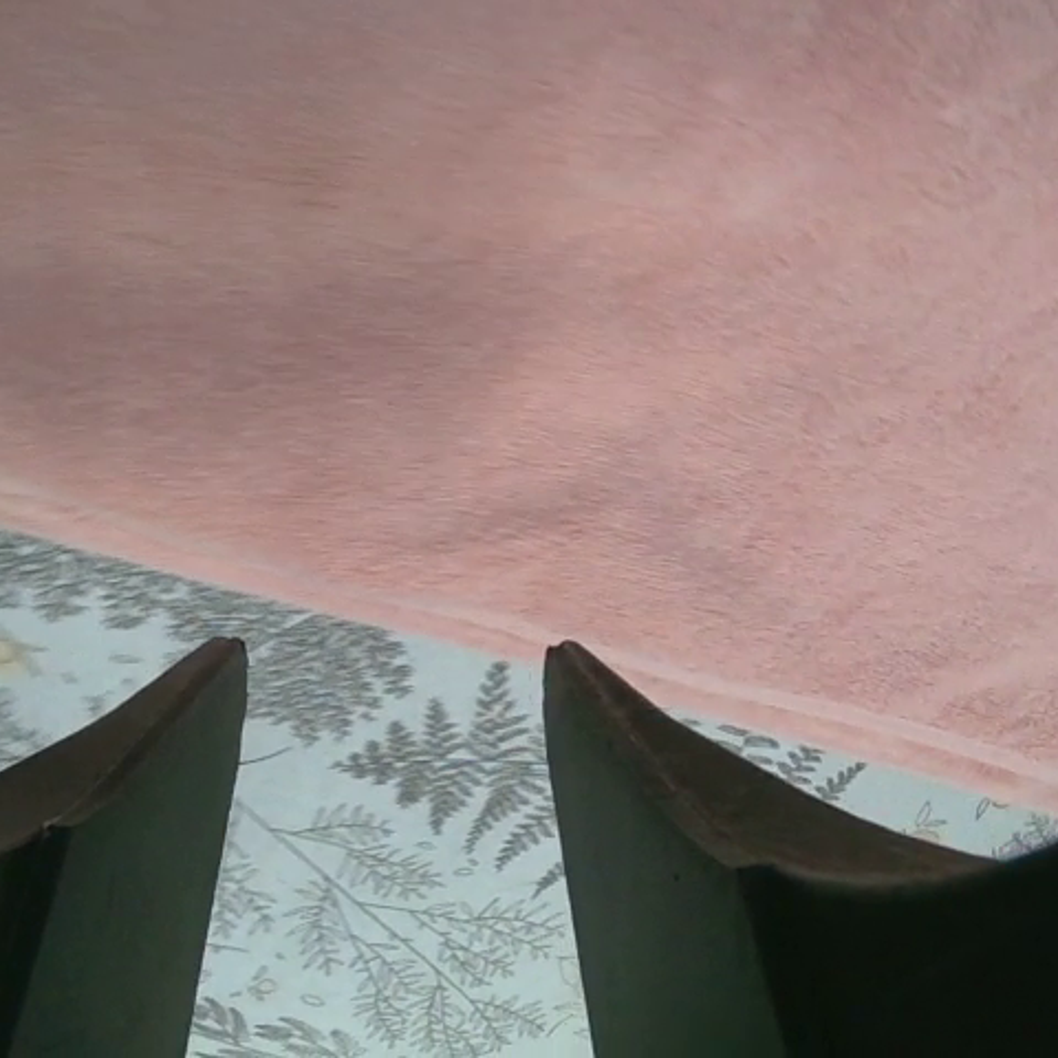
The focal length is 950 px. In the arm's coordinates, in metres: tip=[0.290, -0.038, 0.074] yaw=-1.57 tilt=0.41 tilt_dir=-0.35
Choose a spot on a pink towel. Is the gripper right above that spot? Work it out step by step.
Pink towel: at (739, 340)
Where the gripper would land: (351, 475)
Offset right in the picture ≈ 0.086 m
Offset up in the picture ≈ 0.027 m
Picture right, in the arm's axes = (cos(yaw), sin(yaw)) = (cos(-1.57), sin(-1.57)) = (0.001, -1.000)
Picture up, in the arm's axes = (-sin(yaw), cos(yaw)) = (1.000, 0.001)
Move = offset right · picture right + offset up · picture up = 0.086 · (0.001, -1.000) + 0.027 · (1.000, 0.001) = (0.027, -0.086) m
Target = tip + move = (0.290, -0.038) + (0.027, -0.086) = (0.317, -0.124) m
Distance to move = √(0.027² + (-0.086)²) = 0.090 m
Lined up (within 0.02 m)? 0.090 ≥ 0.02, so no
